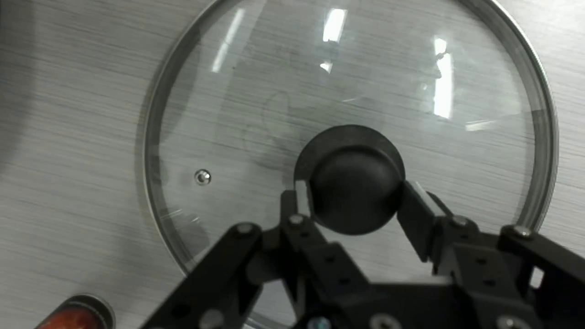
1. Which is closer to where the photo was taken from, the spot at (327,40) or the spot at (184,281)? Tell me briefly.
The closer one is the spot at (184,281).
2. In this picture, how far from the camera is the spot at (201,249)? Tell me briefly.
Estimated at 231 millimetres.
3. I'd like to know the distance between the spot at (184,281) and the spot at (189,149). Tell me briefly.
About 135 millimetres, straight-line.
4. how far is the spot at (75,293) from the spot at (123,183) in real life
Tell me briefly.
About 94 millimetres.
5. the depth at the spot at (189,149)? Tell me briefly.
I'd estimate 216 millimetres.
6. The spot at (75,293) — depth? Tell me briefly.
I'd estimate 243 millimetres.
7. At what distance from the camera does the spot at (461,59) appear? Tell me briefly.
Looks like 197 millimetres.
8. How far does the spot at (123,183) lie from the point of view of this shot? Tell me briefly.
223 millimetres.
